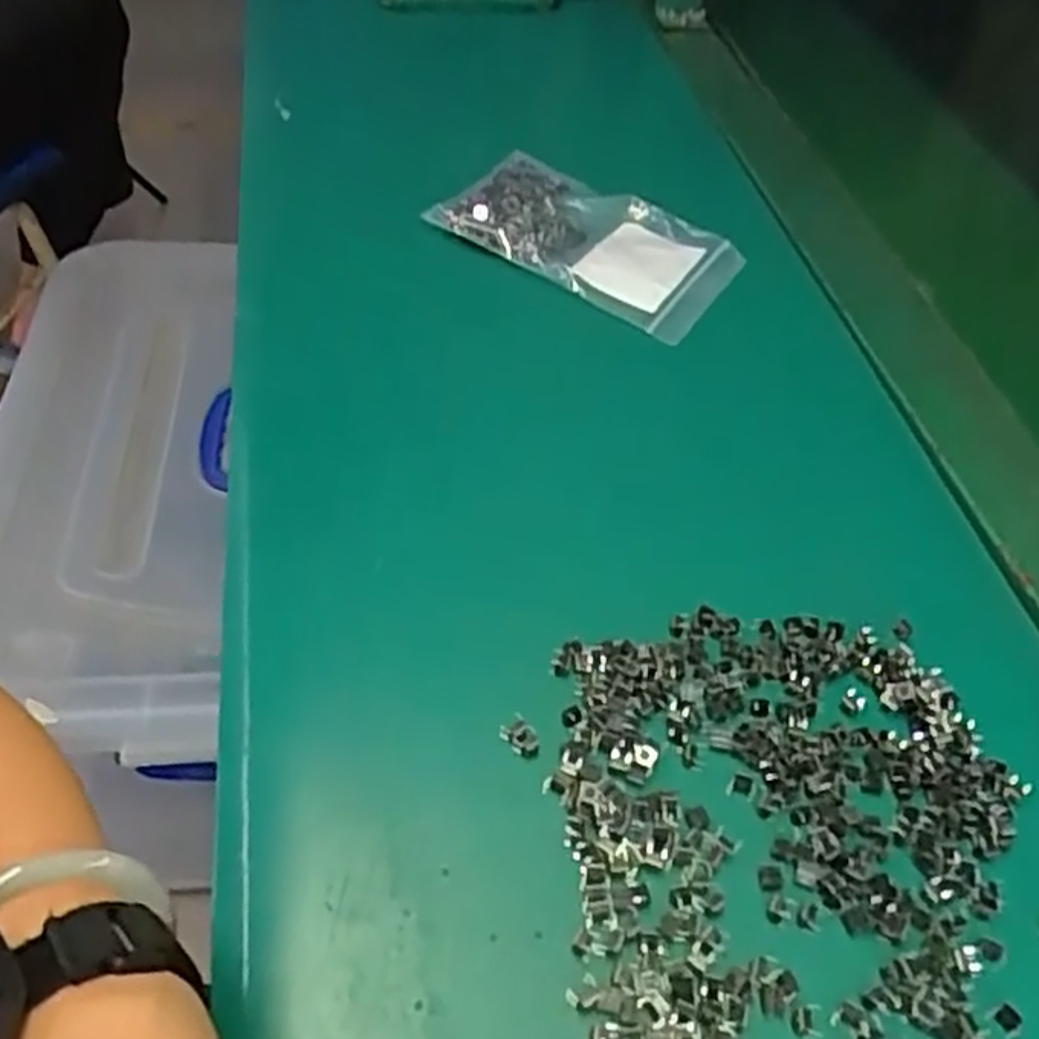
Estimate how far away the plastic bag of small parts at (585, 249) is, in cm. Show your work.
Opposite edges: (477, 181), (715, 300)
Real span ~ 14.2 cm
Apparent span = sqrt((715 - 477)**2 + (300 - 181)**2) = 266 px
Focal length ~ 970 px
Depth = focal length * real span / apparent span = 970 * 14.2 / 266 = 51.8 cm
